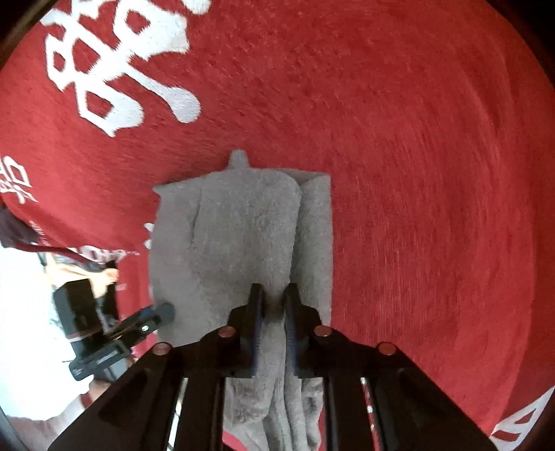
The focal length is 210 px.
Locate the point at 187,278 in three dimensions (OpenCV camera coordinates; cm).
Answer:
(-6.9, 3.4, 16.3)

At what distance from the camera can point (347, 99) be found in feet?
0.459

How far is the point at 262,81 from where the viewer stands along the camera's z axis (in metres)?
0.131

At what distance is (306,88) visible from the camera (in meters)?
0.137

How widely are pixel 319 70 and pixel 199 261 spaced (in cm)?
17.0

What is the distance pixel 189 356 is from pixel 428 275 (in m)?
0.133

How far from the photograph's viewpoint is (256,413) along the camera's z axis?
100 millimetres

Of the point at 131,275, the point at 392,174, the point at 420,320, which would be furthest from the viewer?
the point at 131,275

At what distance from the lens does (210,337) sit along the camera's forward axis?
74mm

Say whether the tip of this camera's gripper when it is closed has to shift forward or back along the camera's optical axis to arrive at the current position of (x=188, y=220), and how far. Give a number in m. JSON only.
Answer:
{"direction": "forward", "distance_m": 0.038}

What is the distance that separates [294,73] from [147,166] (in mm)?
193

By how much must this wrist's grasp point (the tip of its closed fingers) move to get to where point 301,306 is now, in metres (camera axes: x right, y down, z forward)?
(0.012, -0.004, -0.035)

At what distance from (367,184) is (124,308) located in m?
0.937

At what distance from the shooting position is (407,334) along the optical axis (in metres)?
0.106

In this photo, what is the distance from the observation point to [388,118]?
12.4 cm

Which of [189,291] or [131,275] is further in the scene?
[131,275]

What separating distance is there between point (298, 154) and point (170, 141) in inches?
5.03

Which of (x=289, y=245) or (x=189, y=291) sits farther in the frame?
(x=189, y=291)

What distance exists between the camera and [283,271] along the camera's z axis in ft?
0.392

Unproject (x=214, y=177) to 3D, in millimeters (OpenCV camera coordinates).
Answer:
(-43, -44, 152)

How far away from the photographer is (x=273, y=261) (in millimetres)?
120

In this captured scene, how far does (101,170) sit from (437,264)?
348 mm

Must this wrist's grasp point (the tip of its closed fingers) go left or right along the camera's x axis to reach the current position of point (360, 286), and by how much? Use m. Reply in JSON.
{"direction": "right", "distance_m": 0.058}

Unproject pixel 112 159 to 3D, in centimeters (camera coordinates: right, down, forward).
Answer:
(-18.6, -8.9, 18.6)

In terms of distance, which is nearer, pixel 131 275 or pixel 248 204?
pixel 248 204

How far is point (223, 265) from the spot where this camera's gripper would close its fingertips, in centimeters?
4.0

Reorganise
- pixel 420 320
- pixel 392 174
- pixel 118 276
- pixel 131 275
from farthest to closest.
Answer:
pixel 118 276
pixel 131 275
pixel 392 174
pixel 420 320
